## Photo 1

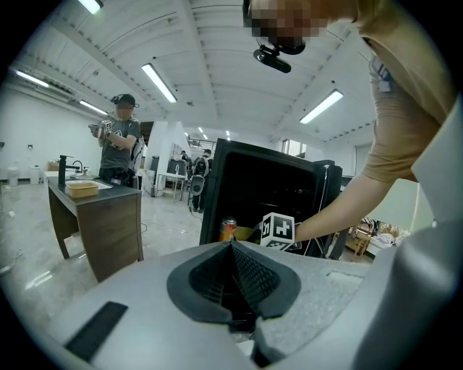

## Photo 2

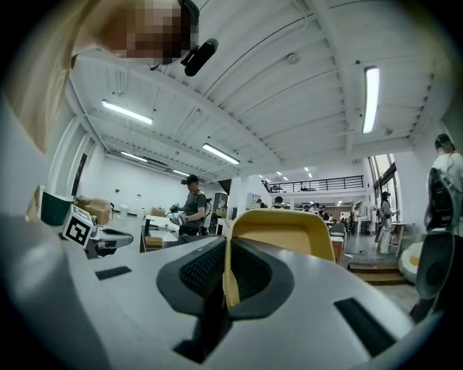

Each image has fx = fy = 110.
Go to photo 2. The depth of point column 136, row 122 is 218 centimetres.
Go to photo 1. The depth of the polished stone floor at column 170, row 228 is 163 centimetres.
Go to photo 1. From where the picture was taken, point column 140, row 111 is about 286 centimetres away.
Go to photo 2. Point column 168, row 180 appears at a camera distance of 496 centimetres.
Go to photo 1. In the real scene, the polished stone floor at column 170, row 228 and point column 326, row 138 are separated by 501 centimetres, point to point.
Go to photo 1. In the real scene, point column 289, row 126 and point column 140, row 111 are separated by 526 centimetres, point to point.
